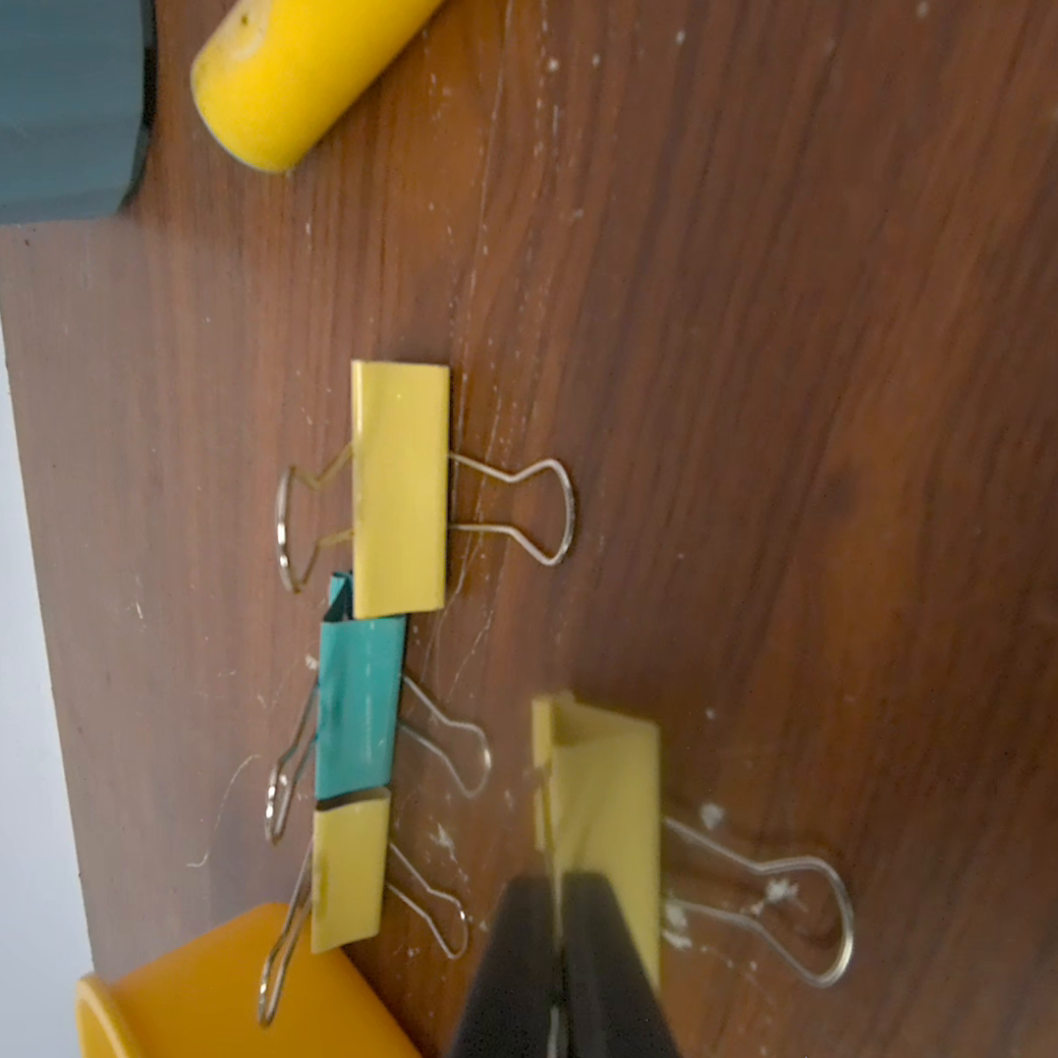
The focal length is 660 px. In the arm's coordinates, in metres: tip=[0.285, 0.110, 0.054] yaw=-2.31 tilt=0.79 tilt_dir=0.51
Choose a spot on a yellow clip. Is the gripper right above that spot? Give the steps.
Yellow clip: pixel (611, 793)
Spot straight below the gripper: (670, 798)
Gap right in the picture ~ -0.007 m
Gap up in the picture ~ 0.002 m
Picture right, in the arm's axes = (cos(yaw), sin(yaw)) = (cos(-2.31), sin(-2.31)) = (-0.674, -0.739)
Picture up, in the arm's axes = (-sin(yaw), cos(yaw)) = (0.739, -0.674)
Move = gap right * picture right + gap up * picture up = -0.007 * (-0.674, -0.739) + 0.002 * (0.739, -0.674) = (0.006, 0.004) m
Target = tip + move = (0.285, 0.110) + (0.006, 0.004) = (0.291, 0.114) m
Distance to move = sqrt(0.006**2 + 0.004**2) = 0.007 m
Lined up (within 0.02 m)? 0.007 < 0.02, so yes
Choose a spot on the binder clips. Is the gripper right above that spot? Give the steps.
Binder clips: pixel (400, 486)
Spot straight below the gripper: (670, 798)
Gap right in the picture ~ -0.060 m
Gap up in the picture ~ 0.049 m
Picture right, in the arm's axes = (cos(yaw), sin(yaw)) = (cos(-2.31), sin(-2.31)) = (-0.674, -0.739)
Picture up, in the arm's axes = (-sin(yaw), cos(yaw)) = (0.739, -0.674)
Move = gap right * picture right + gap up * picture up = -0.060 * (-0.674, -0.739) + 0.049 * (0.739, -0.674) = (0.077, 0.011) m
Target = tip + move = (0.285, 0.110) + (0.077, 0.011) = (0.362, 0.121) m
Distance to move = sqrt(0.077**2 + 0.011**2) = 0.078 m
Lined up (within 0.02 m)? 0.078 >= 0.02, so no
